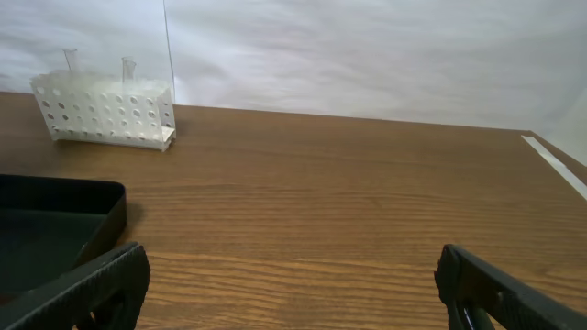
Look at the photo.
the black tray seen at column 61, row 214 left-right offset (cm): left: 26
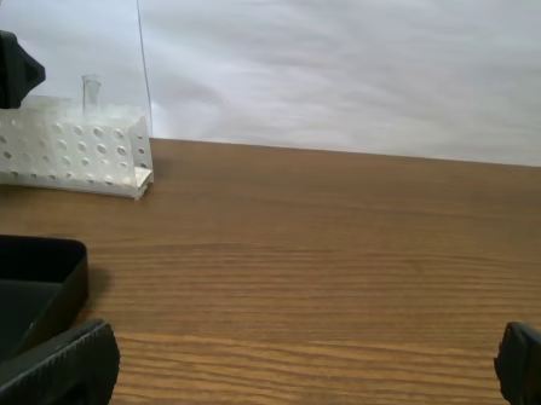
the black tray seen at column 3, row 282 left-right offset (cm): left: 26
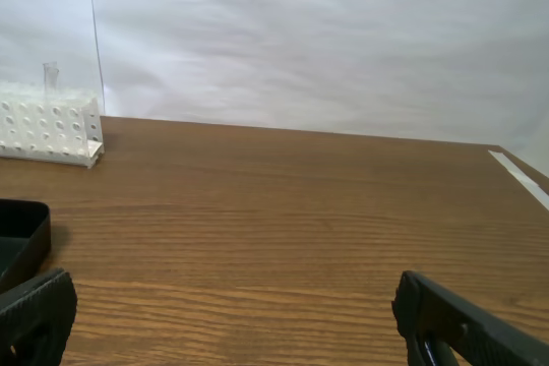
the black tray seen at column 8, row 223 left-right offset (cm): left: 23
